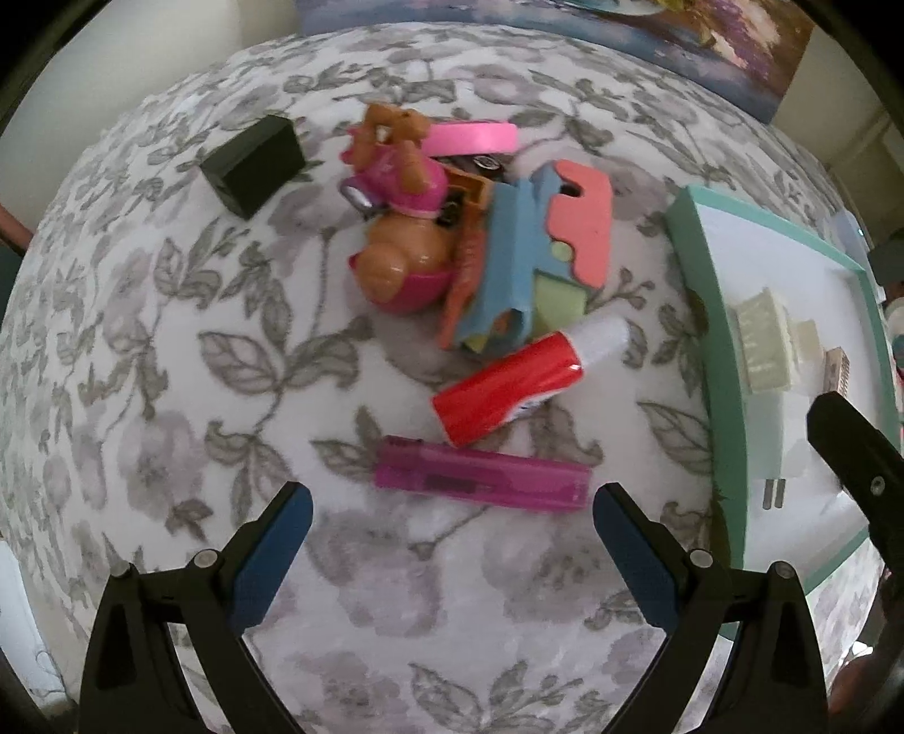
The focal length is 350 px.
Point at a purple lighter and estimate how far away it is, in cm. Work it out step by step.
Location: (481, 476)
Opposite edges: (478, 502), (485, 451)
Span in pixels = √((485 − 478)² + (502 − 451)²) = 51 px
Physical span ≈ 1.9 cm
Depth = focal length × physical span ÷ span in pixels = 350 × 1.9 ÷ 51 = 13.0 cm
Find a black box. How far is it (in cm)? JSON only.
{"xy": [254, 164], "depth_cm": 13.1}
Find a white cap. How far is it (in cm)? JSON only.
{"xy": [603, 341], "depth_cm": 11.1}
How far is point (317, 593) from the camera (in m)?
0.120
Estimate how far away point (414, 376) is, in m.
0.138
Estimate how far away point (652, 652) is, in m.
0.112
